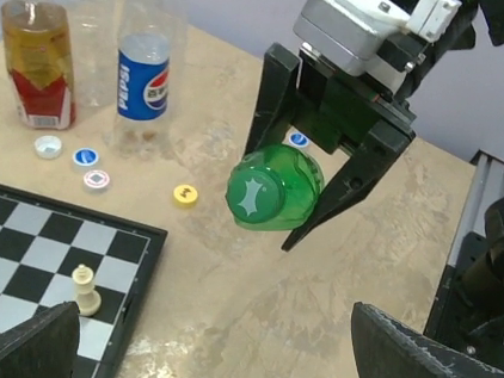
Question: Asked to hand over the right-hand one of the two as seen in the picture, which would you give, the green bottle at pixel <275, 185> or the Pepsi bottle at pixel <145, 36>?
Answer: the green bottle

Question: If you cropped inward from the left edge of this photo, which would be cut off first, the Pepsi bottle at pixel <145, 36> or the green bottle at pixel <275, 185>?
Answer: the Pepsi bottle

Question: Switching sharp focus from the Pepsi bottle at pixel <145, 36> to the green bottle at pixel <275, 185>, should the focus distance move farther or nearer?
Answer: nearer

